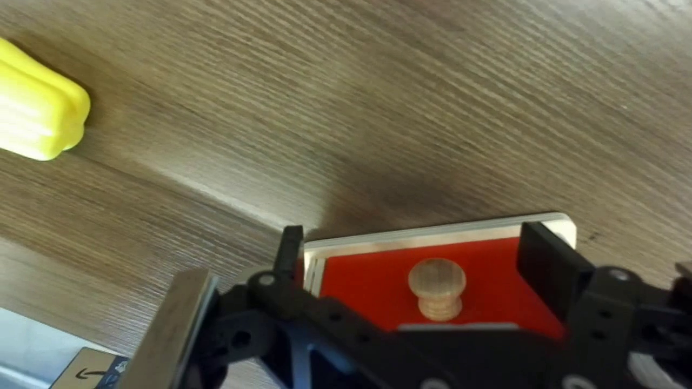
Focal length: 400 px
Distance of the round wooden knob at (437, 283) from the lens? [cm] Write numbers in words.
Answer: seventeen centimetres
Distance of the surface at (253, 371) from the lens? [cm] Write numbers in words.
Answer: thirty centimetres
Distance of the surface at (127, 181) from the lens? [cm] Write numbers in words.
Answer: twenty-three centimetres
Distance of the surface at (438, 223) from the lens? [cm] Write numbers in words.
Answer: twenty-two centimetres
